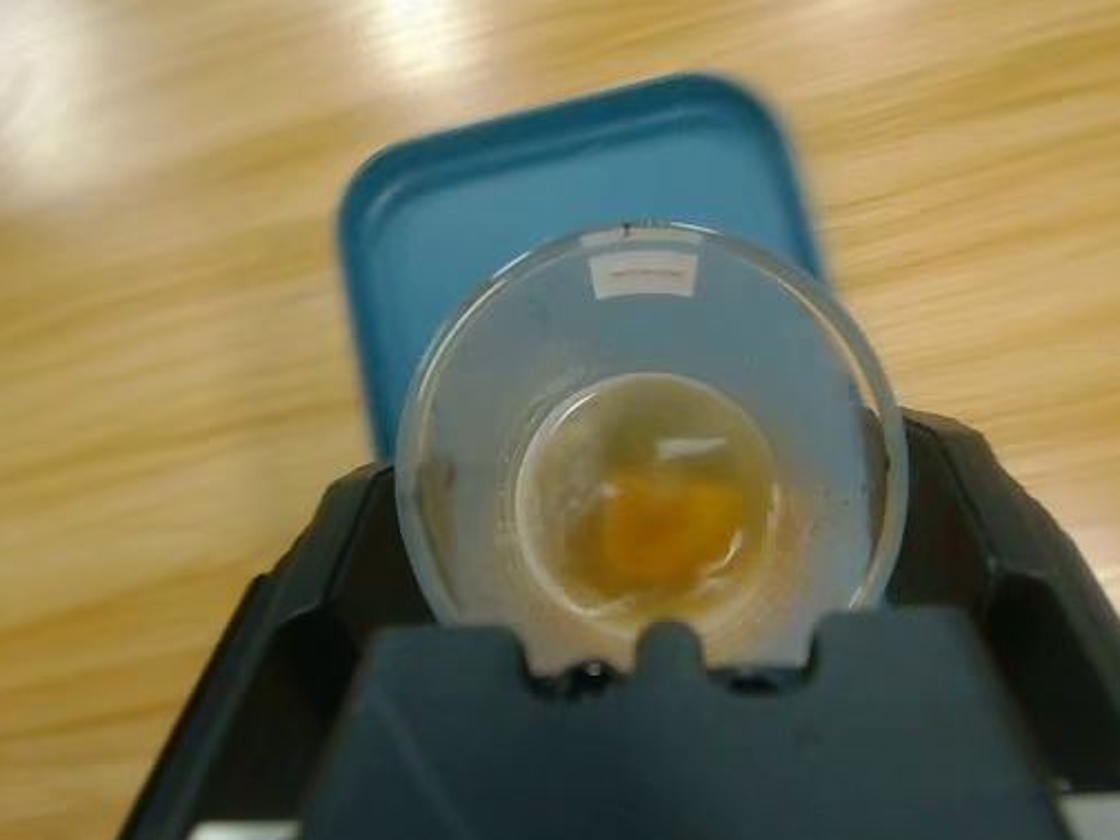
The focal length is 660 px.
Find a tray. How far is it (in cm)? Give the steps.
Position in the image: (572, 165)
Endpoints: (351, 318), (784, 136)
Span in the image = sqrt((784 - 351)**2 + (318 - 136)**2) = 470 px
True span ~ 17.2 cm
Depth = focal length * true span / span in the image = 660 * 17.2 / 470 = 24.2 cm
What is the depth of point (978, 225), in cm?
23.6
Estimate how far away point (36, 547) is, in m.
0.256
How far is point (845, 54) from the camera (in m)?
0.246
